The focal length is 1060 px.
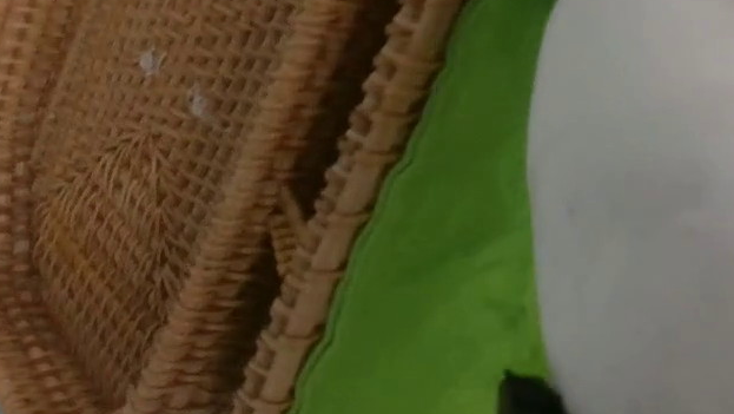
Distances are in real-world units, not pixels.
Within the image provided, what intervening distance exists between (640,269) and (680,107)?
0.048ft

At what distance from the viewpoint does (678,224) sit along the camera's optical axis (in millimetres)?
90

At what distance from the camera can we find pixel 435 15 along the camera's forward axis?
191mm

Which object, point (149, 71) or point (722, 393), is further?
point (149, 71)

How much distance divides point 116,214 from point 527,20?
0.20 m

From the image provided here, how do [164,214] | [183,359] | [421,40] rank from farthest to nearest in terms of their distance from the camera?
[164,214] > [183,359] > [421,40]

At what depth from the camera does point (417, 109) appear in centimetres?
19.9

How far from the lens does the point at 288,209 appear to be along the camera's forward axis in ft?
0.79

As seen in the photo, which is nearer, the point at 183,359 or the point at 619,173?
the point at 619,173

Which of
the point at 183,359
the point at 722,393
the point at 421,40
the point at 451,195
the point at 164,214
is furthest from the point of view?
the point at 164,214

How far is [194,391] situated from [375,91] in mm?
105

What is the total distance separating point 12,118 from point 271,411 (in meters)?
0.20

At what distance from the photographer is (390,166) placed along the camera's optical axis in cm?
20.0

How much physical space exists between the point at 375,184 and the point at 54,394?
0.521ft

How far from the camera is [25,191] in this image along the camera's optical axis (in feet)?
1.19

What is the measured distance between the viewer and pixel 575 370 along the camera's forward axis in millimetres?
101

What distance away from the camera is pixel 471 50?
0.19 meters

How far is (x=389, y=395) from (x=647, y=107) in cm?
15.5

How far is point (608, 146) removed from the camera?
95 mm

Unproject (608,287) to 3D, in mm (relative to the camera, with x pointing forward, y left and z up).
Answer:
(96, -22, -7)

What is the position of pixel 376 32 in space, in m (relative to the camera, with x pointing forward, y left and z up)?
(0.229, -0.002, 0.038)

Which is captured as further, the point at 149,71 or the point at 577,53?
the point at 149,71

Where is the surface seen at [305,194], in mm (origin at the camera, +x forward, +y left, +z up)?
(245, 14, 3)
